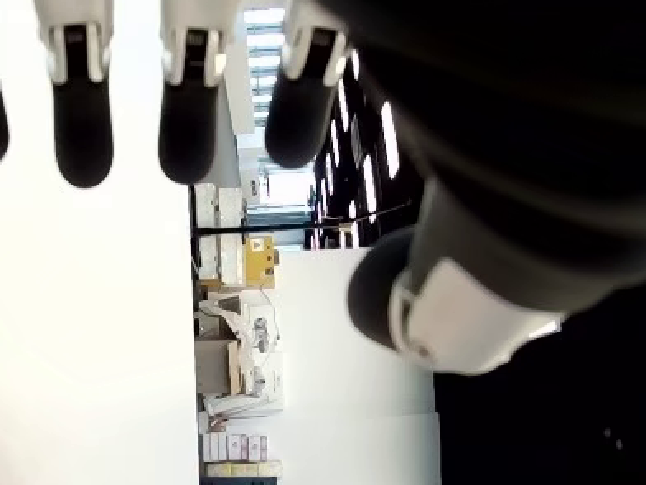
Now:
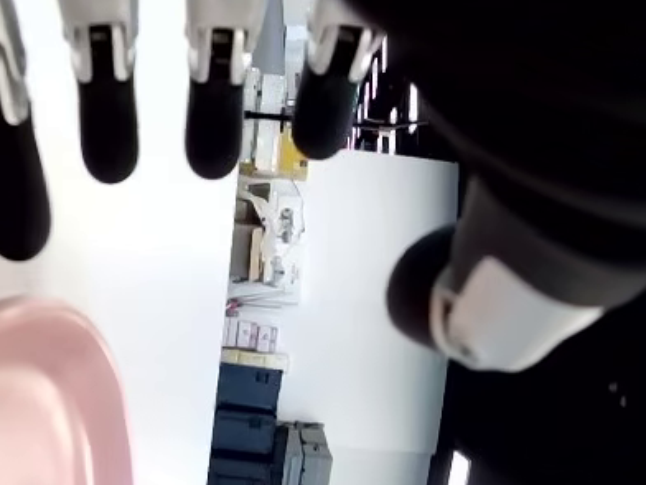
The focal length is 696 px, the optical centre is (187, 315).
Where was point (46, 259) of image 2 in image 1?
[18, 450]
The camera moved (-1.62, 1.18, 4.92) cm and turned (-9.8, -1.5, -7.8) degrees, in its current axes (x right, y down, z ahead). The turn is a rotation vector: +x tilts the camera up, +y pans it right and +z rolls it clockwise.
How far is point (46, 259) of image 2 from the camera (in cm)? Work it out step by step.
Same point in image 1: (18, 450)
Lens distortion: too large to triangulate
Depth ≈ 16.0 cm
